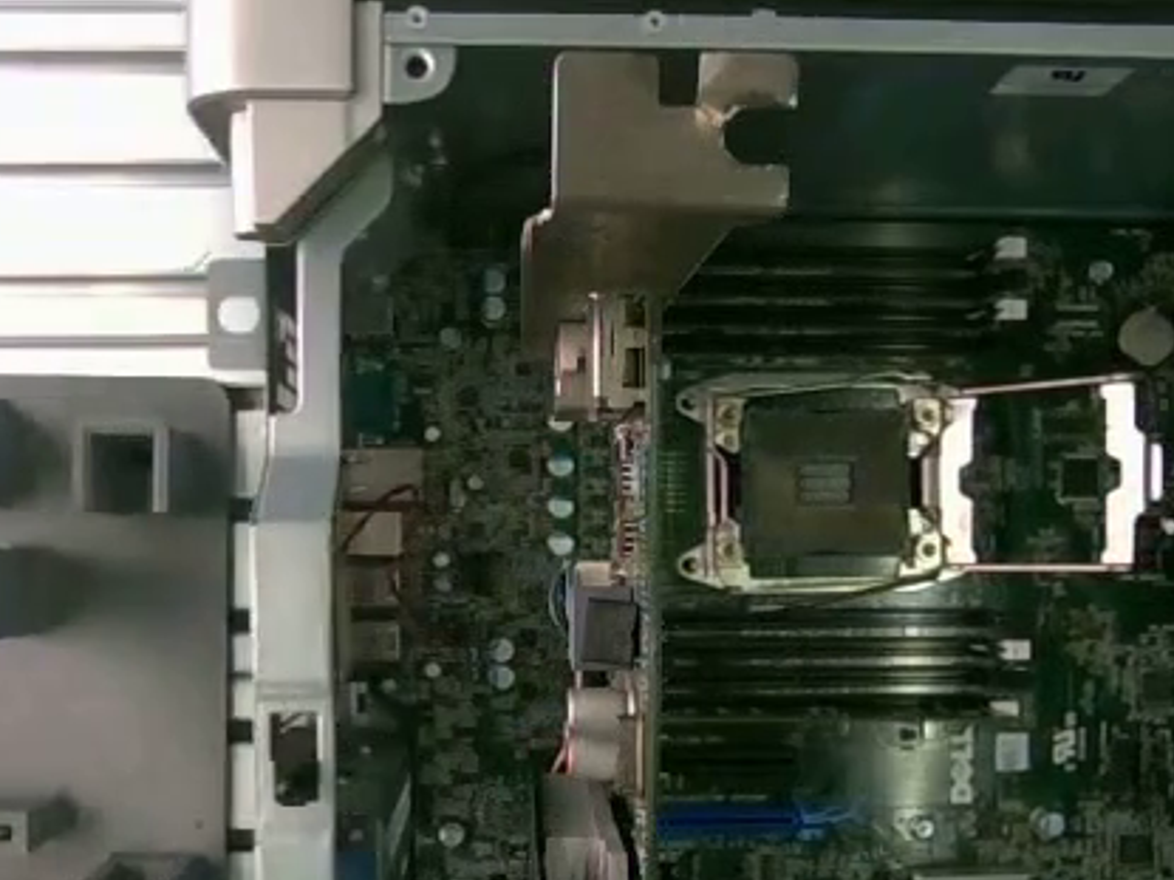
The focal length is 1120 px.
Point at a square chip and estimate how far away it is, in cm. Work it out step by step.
Pixel: (830, 479)
Edges: (742, 488), (909, 488)
Apparent size = 909 - 742 = 167 px
Physical size ≈ 5.8 cm
Depth = focal length · physical size / apparent size = 1120 · 5.8 / 167 = 38.9 cm
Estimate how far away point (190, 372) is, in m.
0.40
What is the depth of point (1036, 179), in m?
0.34
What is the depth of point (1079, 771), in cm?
39.3
